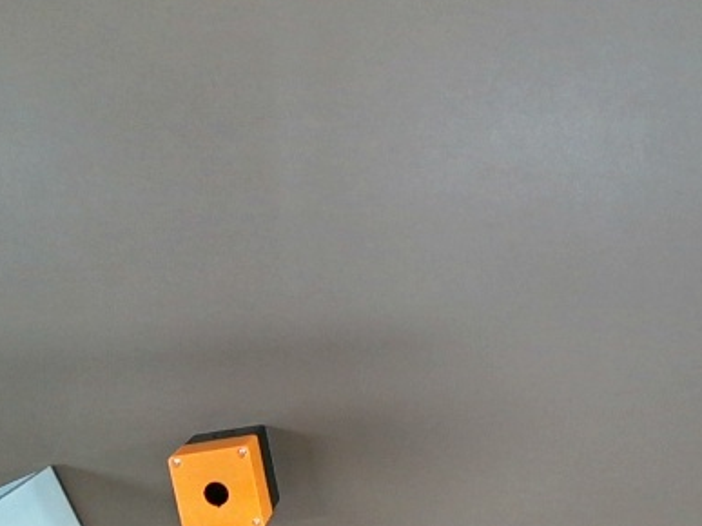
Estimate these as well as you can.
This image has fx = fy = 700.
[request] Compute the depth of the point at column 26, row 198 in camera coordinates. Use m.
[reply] About 0.681 metres from the camera.
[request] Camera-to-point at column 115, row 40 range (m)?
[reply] Approximately 0.660 metres.
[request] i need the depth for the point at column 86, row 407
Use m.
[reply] I'd estimate 0.689 metres.
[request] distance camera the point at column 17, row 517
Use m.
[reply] I'd say 0.613 metres.
